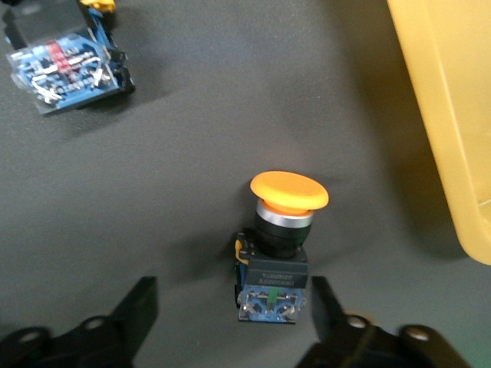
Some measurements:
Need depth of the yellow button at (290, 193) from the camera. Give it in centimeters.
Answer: 14.1
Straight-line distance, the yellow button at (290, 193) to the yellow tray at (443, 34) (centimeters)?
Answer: 11.5
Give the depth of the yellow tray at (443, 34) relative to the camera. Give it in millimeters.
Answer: 151
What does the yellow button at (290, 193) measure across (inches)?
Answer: 1.5
